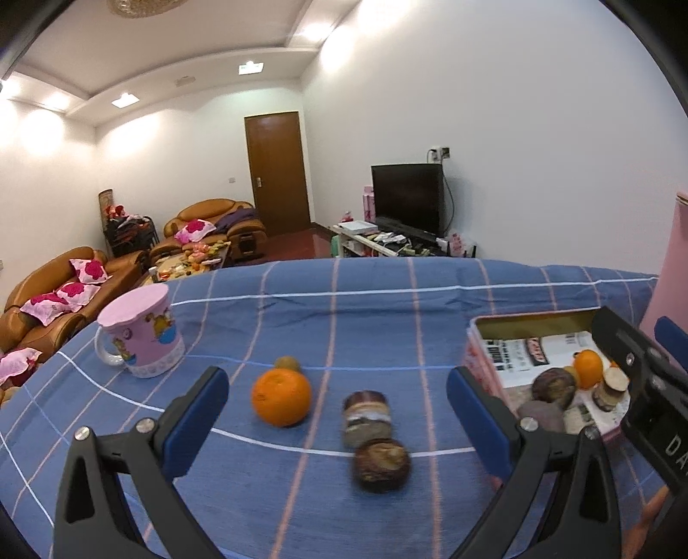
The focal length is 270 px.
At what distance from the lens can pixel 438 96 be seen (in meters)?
1.222

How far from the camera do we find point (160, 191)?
3.232 meters

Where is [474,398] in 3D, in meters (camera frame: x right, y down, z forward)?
(0.050, 0.038, 0.081)

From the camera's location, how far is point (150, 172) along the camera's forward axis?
305.3 centimetres

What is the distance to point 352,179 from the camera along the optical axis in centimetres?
269.7

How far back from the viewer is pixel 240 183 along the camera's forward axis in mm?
3717

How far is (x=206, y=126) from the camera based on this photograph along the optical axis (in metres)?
3.158

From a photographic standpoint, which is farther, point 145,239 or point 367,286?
point 145,239

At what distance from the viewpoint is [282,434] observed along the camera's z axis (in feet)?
0.586

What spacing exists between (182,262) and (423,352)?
6.531 ft

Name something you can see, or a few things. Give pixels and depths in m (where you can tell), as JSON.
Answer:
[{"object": "small olive-brown fruit", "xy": [287, 363]}, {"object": "pink lidded cartoon mug", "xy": [142, 336], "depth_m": 0.222}, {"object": "bench", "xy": [387, 301], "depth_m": 0.281}]

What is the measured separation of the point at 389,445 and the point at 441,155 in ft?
5.516

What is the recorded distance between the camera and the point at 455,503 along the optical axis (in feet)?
0.366

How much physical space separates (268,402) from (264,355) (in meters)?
0.096

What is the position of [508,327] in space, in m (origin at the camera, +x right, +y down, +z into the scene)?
(0.169, 0.033, 0.218)

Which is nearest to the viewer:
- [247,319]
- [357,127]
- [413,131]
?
[247,319]

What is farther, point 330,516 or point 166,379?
point 166,379

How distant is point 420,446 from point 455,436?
28 mm
